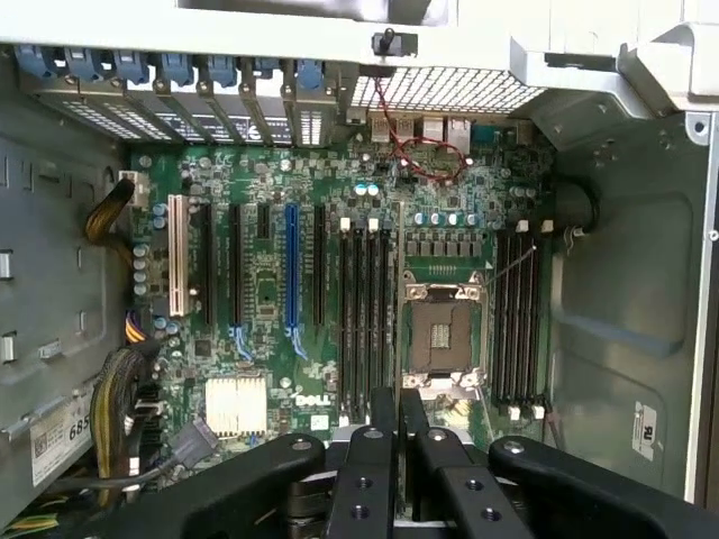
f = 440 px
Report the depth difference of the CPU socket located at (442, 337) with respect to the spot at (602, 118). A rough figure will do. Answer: ~11 centimetres
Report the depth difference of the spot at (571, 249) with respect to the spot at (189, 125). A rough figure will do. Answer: ~6 centimetres
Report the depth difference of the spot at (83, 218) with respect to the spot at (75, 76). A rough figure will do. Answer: ~7 centimetres
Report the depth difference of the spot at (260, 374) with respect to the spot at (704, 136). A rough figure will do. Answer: ~13 centimetres
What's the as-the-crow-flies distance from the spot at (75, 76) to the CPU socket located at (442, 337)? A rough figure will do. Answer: ~29 centimetres
